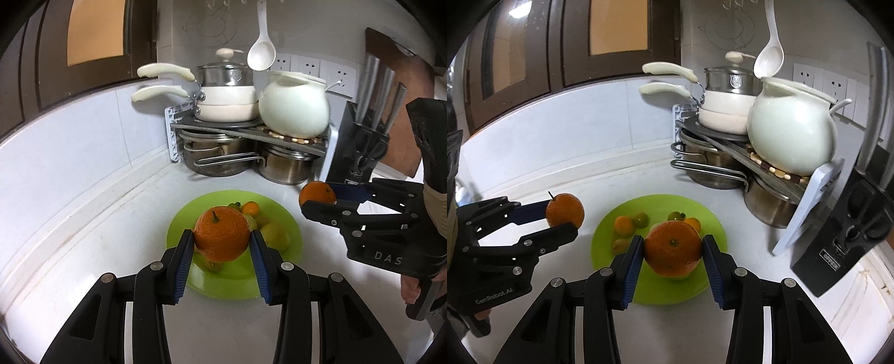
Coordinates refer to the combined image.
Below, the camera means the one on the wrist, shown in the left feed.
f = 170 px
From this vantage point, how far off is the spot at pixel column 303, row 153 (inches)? The spot at pixel column 303, row 153 sits about 13.5 inches away.
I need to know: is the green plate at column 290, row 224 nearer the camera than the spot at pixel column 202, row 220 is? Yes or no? no
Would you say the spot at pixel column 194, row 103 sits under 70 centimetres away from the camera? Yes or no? yes
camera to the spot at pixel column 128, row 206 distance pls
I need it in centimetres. 34.4 centimetres from the camera.
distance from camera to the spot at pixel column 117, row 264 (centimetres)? 22.7 centimetres or so.
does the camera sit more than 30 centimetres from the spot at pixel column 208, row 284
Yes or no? no
